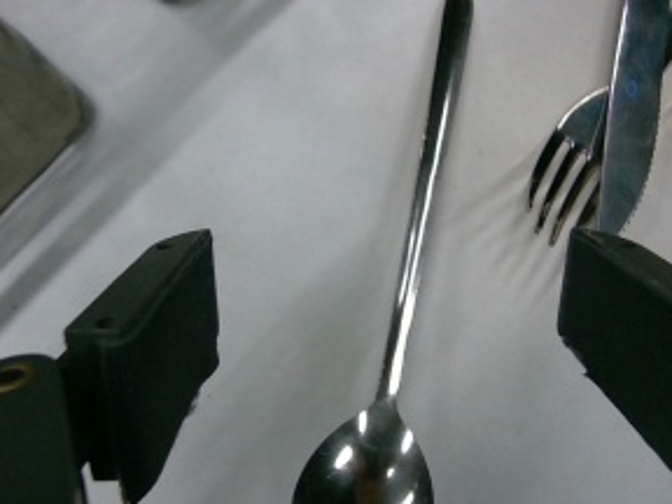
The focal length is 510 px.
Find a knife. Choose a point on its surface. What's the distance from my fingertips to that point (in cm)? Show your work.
Where the fingertips would meet: pixel (392, 258), depth ≈ 11.4 cm
Knife: pixel (642, 31), depth ≈ 15.9 cm
Ahead = object depth − fingertip depth = 15.9 − 11.4 = 4.5 cm
Right of the fingertips ≈ 8.3 cm
Down from the fingertips ≈ -6.9 cm
Total distance = √(ahead² + right² + down²) = √(4.5² + 8.3² + (-6.9)²) = 11.7 cm
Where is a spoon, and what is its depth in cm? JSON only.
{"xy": [365, 467], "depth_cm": 11.3}
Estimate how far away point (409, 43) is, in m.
0.17
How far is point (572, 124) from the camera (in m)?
0.16
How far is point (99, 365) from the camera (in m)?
0.06
